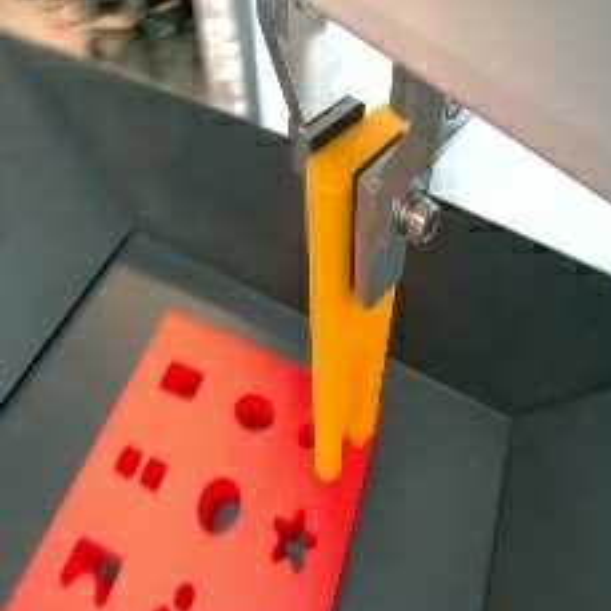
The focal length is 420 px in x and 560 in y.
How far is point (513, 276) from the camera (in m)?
0.369
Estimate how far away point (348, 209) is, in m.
0.129
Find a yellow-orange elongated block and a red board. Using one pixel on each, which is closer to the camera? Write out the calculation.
Yellow-orange elongated block: pixel (350, 340), depth ~ 17.4 cm
Red board: pixel (169, 553), depth ~ 32.9 cm
Depths: 17.4 < 32.9
Closer to the camera: yellow-orange elongated block
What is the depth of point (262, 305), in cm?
49.5
